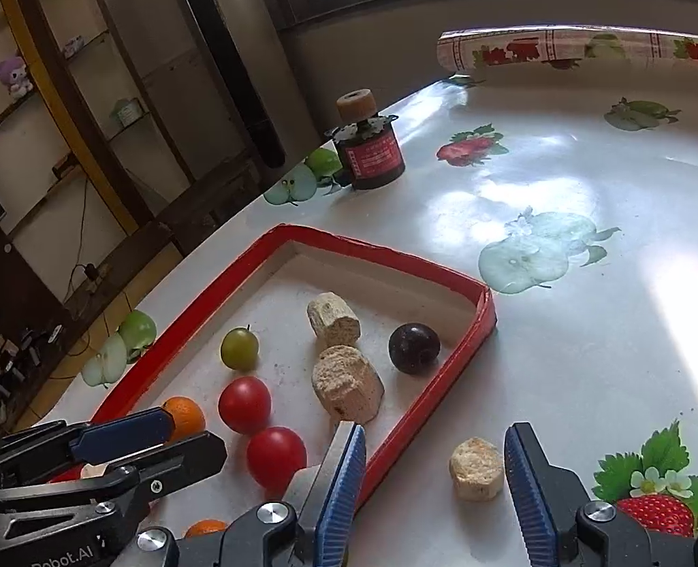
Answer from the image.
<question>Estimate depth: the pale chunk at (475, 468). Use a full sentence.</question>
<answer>The pale chunk at (475, 468) has a depth from the camera of 6.2 inches.</answer>
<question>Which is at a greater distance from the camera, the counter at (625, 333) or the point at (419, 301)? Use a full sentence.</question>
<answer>In this photo, of the counter at (625, 333) and the point at (419, 301), the more distant one is the point at (419, 301).</answer>
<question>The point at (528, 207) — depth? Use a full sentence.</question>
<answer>The depth of the point at (528, 207) is 11.5 inches.</answer>
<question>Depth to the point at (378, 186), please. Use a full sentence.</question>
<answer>From where the picture was taken, the point at (378, 186) is about 15.6 inches away.</answer>
